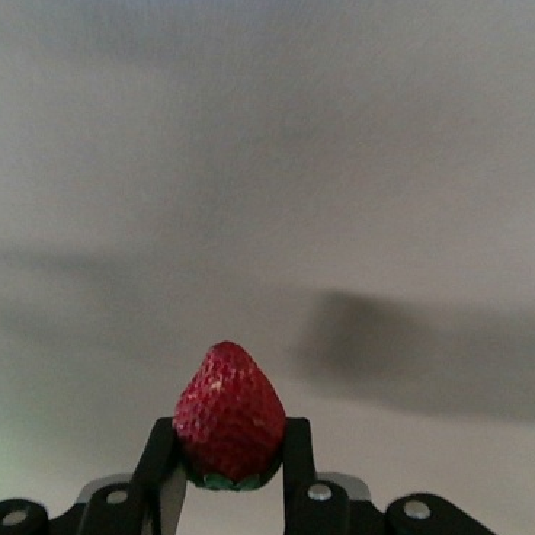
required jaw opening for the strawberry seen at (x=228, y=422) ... 0.029 m
